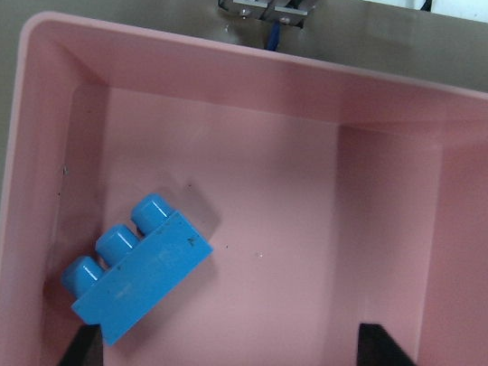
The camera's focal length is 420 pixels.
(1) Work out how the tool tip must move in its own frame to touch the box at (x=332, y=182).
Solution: right by 10.0 centimetres, then up by 3.2 centimetres, then forward by 21.2 centimetres
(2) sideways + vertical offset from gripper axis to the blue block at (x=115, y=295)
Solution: left by 7.2 centimetres, then down by 3.6 centimetres
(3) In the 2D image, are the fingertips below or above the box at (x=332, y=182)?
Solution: below
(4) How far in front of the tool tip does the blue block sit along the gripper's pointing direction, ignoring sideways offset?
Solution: approx. 12.2 centimetres
